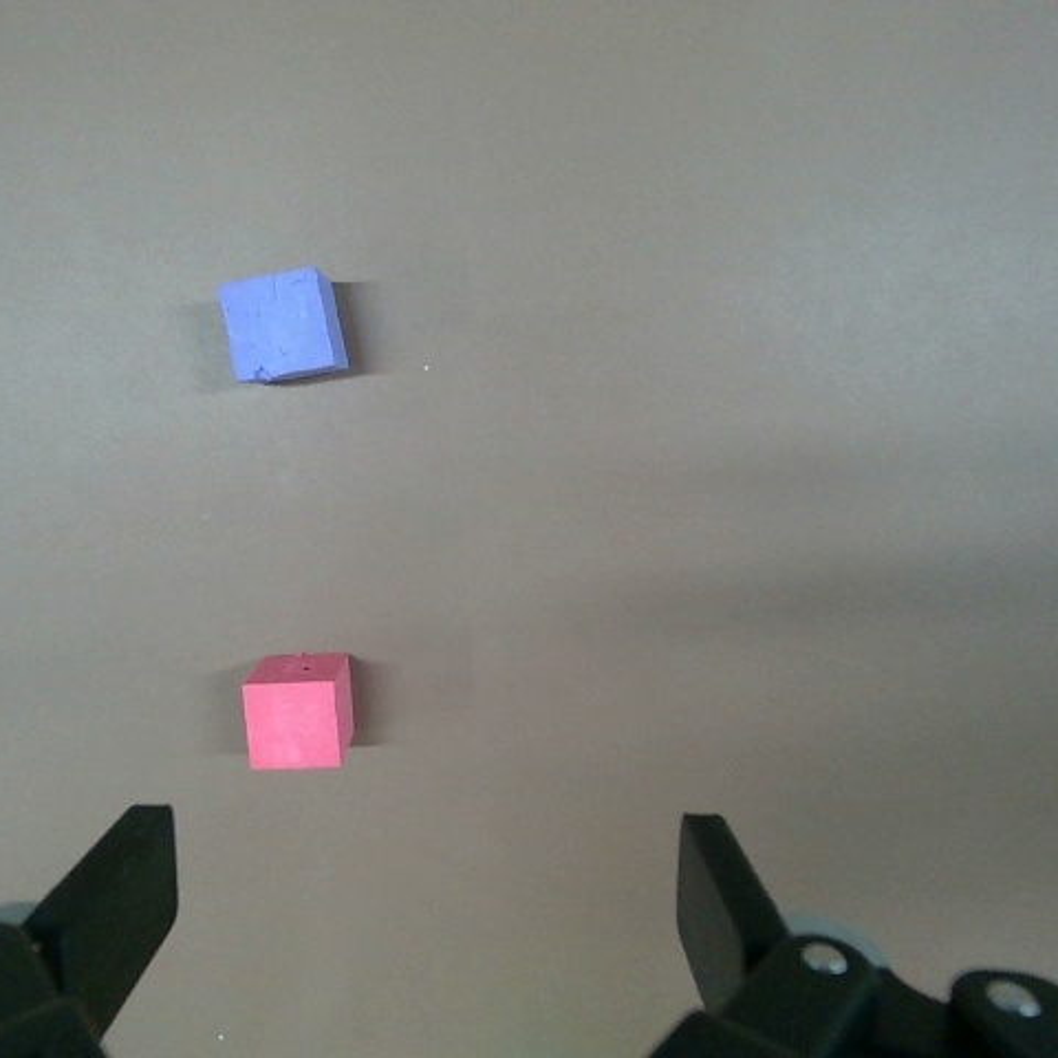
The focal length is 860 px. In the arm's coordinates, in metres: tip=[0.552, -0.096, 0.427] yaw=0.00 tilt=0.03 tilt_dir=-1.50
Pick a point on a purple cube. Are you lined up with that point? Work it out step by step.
Purple cube: pixel (283, 318)
Going straight down, the gripper lands at: (467, 553)
Gap right in the picture ≈ -0.107 m
Gap up in the picture ≈ 0.153 m
Picture right, in the arm's axes = (cos(yaw), sin(yaw)) = (cos(0.00), sin(0.00)) = (1.000, 0.000)
Picture up, in the arm's axes = (-sin(yaw), cos(yaw)) = (0.000, 1.000)
Move = gap right · picture right + gap up · picture up = -0.107 · (1.000, 0.000) + 0.153 · (0.000, 1.000) = (-0.107, 0.153) m
Goal = tip + move = (0.552, -0.096) + (-0.107, 0.153) = (0.445, 0.057) m
Distance to move = √((-0.107)² + 0.153²) = 0.187 m
Lined up (within 0.02 m)? 0.187 ≥ 0.02, so no
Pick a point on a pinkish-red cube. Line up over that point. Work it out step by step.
Pinkish-red cube: pixel (296, 695)
Going straight down, the gripper lands at: (467, 553)
Gap right in the picture ≈ -0.111 m
Gap up in the picture ≈ -0.083 m
Picture right, in the arm's axes = (cos(yaw), sin(yaw)) = (cos(0.00), sin(0.00)) = (1.000, 0.000)
Picture up, in the arm's axes = (-sin(yaw), cos(yaw)) = (0.000, 1.000)
Move = gap right · picture right + gap up · picture up = -0.111 · (1.000, 0.000) + (-0.083) · (0.000, 1.000) = (-0.111, -0.083) m
Goal = tip + move = (0.552, -0.096) + (-0.111, -0.083) = (0.441, -0.179) m
Distance to move = √((-0.111)² + (-0.083)²) = 0.139 m
Lined up to begin with (within 0.02 m)? 0.139 ≥ 0.02, so no
